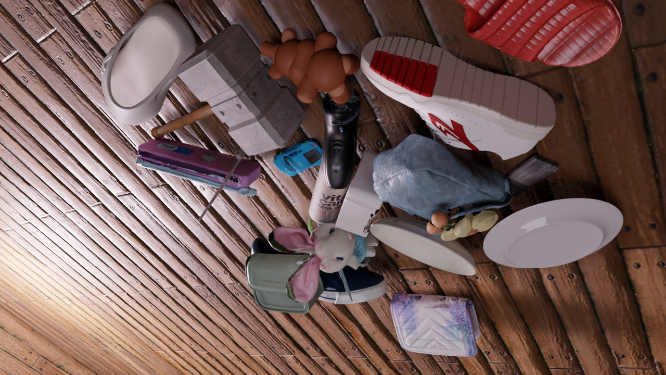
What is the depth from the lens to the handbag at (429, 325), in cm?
94.8
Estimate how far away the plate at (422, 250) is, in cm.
77.6
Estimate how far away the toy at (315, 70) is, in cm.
62.6
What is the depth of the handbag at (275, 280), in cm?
86.7
